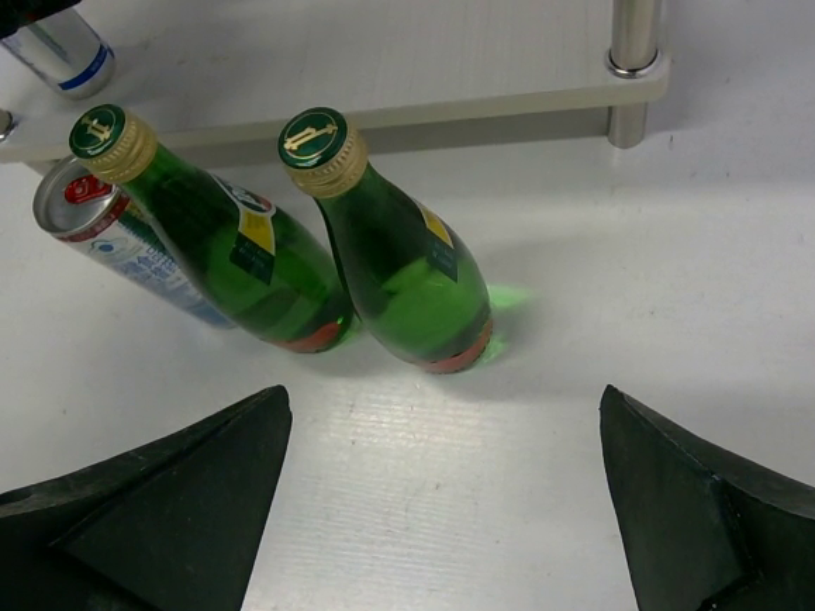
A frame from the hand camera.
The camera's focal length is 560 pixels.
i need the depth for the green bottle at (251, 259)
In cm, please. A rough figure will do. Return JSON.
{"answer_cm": 27}

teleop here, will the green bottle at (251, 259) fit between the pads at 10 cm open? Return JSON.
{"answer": true}

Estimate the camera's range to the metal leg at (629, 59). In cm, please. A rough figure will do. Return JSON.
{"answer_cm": 30}

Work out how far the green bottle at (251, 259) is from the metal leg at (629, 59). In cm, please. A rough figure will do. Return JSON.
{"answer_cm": 23}

